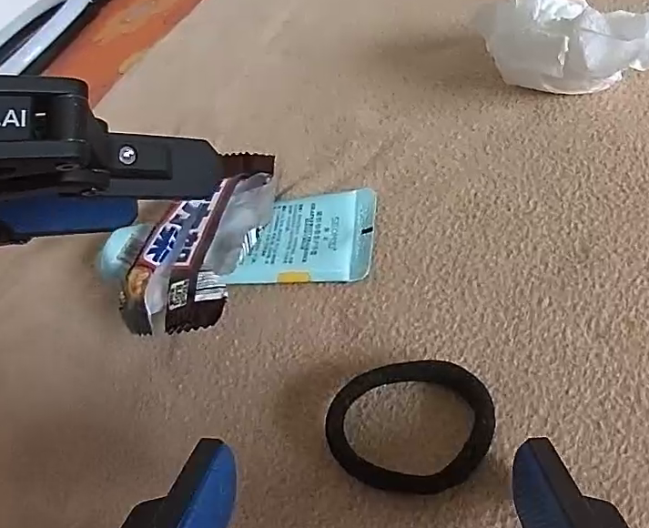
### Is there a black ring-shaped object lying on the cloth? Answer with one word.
Yes

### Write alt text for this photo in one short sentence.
A robot gripper reaches over a snack wrapper and a light blue tube on a beige cloth, near a black ring and a crumpled white item.

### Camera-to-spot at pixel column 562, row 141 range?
Approx. 6.9 inches.

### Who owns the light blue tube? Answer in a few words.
Can't tell from the photo.

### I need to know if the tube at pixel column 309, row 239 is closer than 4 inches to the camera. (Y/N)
N.

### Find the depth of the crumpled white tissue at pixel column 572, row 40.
Approx. 6.3 inches.

